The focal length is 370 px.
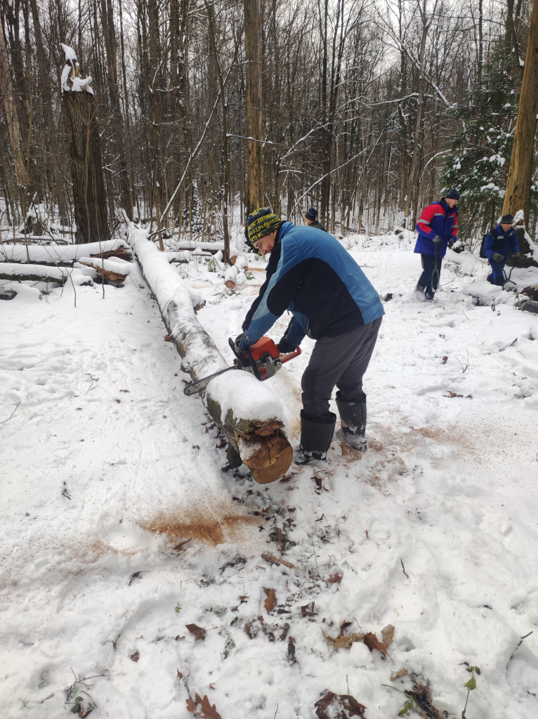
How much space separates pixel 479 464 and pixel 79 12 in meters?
17.5

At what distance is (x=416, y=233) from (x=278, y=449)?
13.2 m

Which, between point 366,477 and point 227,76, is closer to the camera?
point 366,477

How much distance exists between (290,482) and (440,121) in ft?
66.9

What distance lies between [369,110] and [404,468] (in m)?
20.5

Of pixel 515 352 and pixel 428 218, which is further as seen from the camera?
pixel 428 218

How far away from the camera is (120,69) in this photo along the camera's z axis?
14531 millimetres

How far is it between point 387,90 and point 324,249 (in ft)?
78.7

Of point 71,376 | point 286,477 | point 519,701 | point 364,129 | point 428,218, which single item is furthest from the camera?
point 364,129

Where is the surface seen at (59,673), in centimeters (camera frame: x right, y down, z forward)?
(-89, 133, 158)

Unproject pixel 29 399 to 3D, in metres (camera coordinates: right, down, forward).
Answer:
(-2.03, 0.34, 3.17)

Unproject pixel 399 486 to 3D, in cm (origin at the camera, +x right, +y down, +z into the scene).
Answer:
(95, 93, 272)

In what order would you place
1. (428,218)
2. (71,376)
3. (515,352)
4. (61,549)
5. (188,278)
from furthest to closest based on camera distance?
(188,278) → (428,218) → (515,352) → (71,376) → (61,549)

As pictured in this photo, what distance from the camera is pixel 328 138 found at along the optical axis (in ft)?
47.4

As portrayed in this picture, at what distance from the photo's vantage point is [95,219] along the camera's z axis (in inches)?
305

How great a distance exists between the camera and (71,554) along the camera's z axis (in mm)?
2086

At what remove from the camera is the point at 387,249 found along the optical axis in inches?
456

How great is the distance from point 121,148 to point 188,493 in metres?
14.6

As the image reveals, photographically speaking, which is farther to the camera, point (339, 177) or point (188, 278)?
point (339, 177)

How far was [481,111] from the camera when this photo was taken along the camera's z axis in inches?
368

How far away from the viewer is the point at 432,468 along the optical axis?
9.32ft

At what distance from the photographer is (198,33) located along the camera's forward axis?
10.2 meters

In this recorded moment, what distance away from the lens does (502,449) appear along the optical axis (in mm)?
2951
